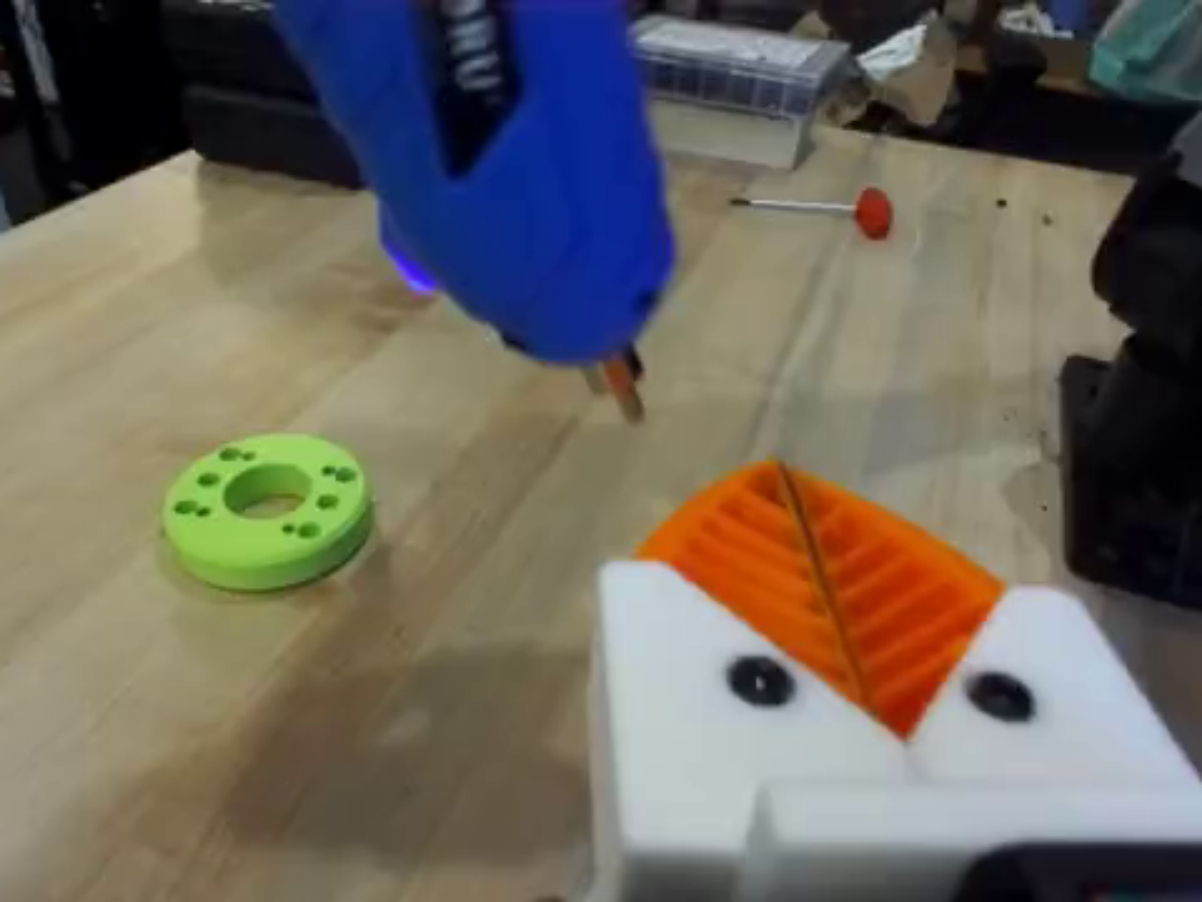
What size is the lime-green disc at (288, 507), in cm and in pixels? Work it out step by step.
Actual span ≈ 8.5 cm
Endpoints: (167, 532), (368, 492)
Span in pixels = sqrt((368 - 167)^2 + (532 - 492)^2) = 205 px
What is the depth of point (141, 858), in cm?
29.3
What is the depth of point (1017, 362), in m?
0.56
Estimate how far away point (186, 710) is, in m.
0.34
